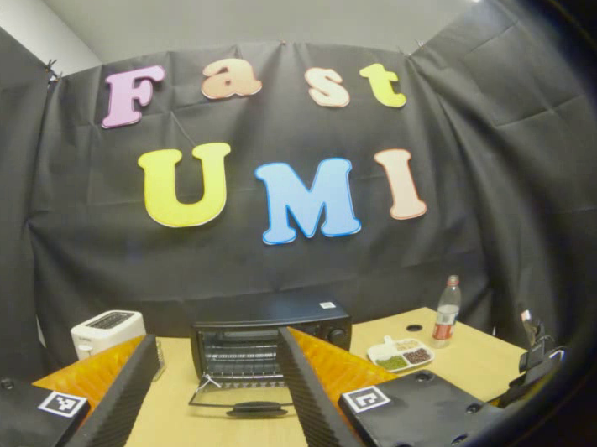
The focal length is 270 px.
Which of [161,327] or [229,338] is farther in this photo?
[161,327]

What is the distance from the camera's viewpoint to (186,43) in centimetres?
199.1

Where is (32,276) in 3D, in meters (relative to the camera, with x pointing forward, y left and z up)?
(0.610, 0.953, -0.254)

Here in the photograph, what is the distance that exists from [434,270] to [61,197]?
1.585 m

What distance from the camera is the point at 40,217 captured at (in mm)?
698

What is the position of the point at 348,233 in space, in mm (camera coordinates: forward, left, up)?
(996, -191, -43)

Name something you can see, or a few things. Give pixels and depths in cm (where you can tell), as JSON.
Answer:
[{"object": "white toaster", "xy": [107, 330], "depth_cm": 48.0}, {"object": "black electric oven", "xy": [269, 337]}]

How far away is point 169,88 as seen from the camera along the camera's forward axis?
95.3cm

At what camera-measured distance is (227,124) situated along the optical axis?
3.184 feet

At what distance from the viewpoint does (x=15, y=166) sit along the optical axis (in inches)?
23.08

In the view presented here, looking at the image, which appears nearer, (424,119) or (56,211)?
(56,211)

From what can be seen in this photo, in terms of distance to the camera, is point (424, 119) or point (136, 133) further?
point (424, 119)

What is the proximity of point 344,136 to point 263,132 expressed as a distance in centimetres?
34.0

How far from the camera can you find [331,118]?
1.061 meters

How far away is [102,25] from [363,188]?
2894mm

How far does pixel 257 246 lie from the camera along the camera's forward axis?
92.9 centimetres

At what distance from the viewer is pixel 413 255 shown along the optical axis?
3.341 feet

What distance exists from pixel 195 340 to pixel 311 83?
119.2 centimetres
